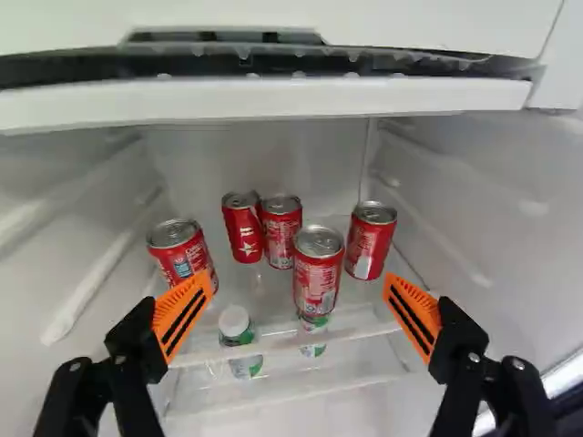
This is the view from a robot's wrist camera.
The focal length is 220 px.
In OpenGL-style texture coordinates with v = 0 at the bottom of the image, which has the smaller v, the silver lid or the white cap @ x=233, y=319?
the white cap
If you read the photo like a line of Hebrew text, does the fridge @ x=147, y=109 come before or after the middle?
after
